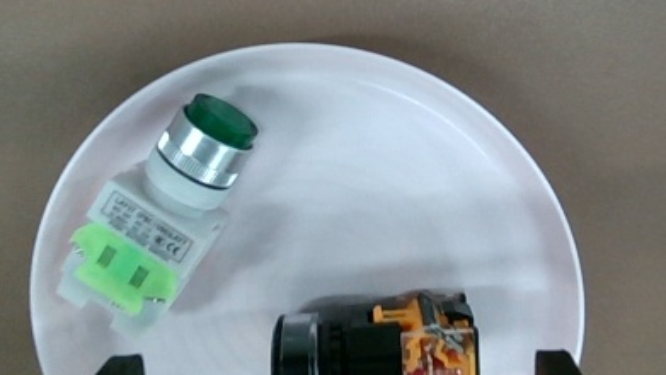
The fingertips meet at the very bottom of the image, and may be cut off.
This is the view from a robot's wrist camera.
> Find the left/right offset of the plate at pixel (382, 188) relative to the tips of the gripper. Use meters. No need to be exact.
Approximately 0.01 meters right.
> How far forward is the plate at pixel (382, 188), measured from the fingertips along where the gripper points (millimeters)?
That'd be 67 millimeters.
